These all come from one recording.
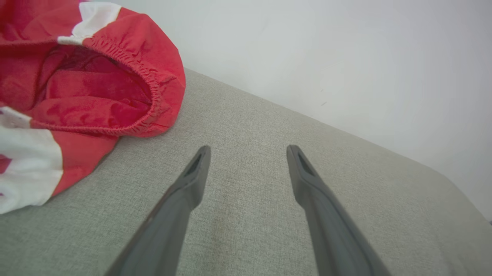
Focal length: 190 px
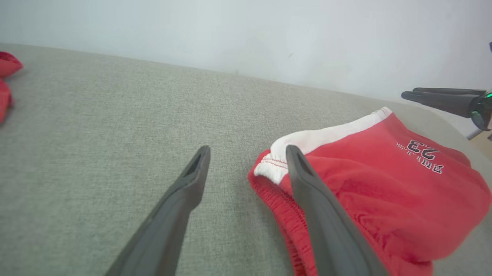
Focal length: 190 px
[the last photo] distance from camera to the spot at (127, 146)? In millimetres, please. 152 mm
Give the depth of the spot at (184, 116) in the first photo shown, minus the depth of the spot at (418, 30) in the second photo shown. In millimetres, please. -190 mm
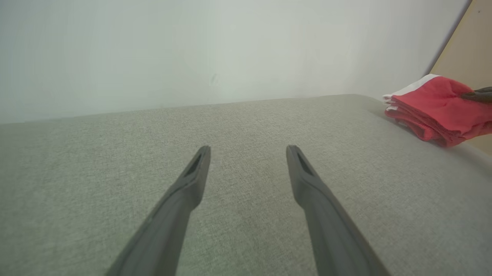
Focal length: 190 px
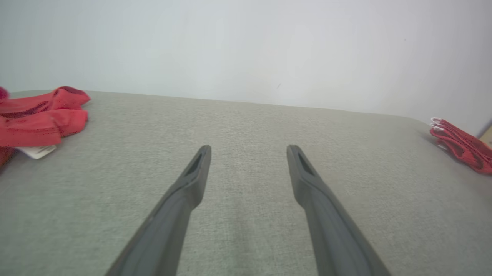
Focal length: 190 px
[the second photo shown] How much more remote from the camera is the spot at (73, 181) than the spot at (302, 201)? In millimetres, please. 42 mm
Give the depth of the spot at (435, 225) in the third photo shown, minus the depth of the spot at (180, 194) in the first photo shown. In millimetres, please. 89 mm
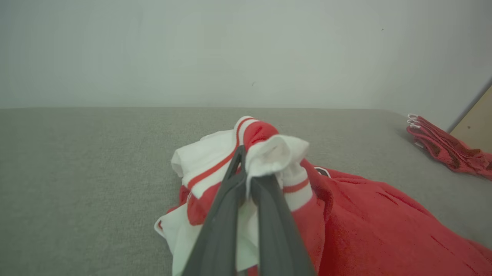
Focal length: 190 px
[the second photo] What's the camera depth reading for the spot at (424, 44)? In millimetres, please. 489 mm
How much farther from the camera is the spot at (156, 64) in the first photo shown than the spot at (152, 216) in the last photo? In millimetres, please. 40 mm
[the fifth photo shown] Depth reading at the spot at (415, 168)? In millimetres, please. 287 mm
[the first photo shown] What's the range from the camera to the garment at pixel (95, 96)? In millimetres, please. 194 mm
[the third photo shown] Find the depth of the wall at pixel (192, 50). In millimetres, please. 402 mm
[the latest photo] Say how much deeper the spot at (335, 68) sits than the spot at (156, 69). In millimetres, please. 126 mm
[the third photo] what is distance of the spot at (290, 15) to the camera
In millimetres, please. 468 mm
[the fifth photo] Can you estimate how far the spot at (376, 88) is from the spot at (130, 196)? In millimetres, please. 810 mm
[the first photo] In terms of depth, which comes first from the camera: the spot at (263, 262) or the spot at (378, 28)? the spot at (263, 262)
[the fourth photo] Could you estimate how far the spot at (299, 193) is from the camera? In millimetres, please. 85 mm
